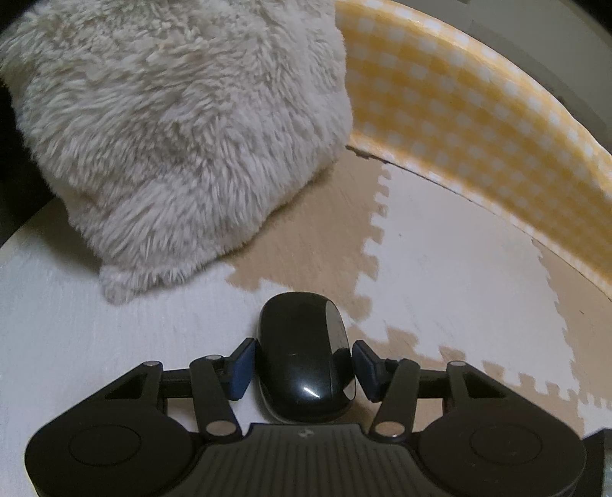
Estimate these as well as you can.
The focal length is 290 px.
- nearer of the spot at pixel (508,271) and the spot at pixel (401,146): spot at pixel (508,271)
- front-most of the spot at pixel (268,178), the spot at pixel (324,252): spot at pixel (268,178)
- depth at the spot at pixel (422,333) (m): 0.204
- camera-to-spot at pixel (365,419) distance (m): 0.150
- the spot at pixel (308,431) range from camera (m): 0.061
- distance the spot at pixel (508,271) to the spot at pixel (365,419) (m): 0.271
